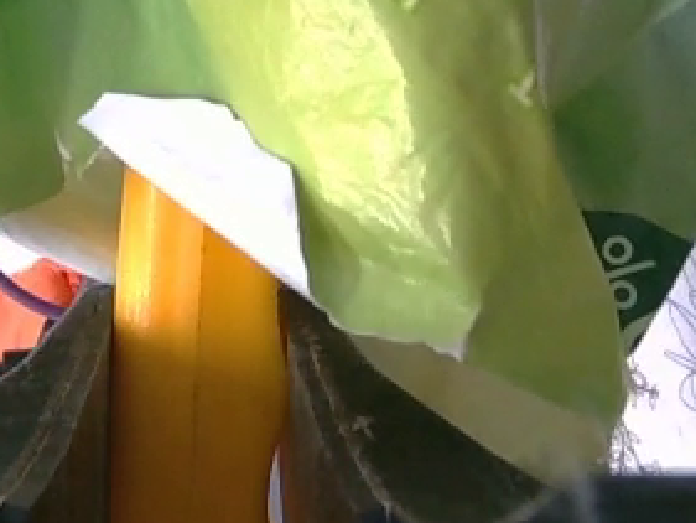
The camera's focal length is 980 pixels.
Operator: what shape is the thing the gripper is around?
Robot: it's a long straight bar with flat sides and an edge running down its length.
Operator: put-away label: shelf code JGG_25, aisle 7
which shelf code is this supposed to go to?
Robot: it should go to shelf code JGG_25.
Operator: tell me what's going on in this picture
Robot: a yellow-orange piece sits between two dark gripper jaws, with its far end hidden by a crinkly green wrapper or bag. the wrapper has a torn-looking edge with a white flap, and a bit of printing shows on the right. a white surface with plant-like line drawings and something orange-red peek out at the sides.
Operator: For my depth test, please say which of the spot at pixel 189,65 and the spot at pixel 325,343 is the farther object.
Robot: the spot at pixel 325,343
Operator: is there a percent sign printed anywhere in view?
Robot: yes, on the right side
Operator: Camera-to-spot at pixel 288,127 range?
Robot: 3.6 inches
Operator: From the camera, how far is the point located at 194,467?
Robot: 4.5 inches
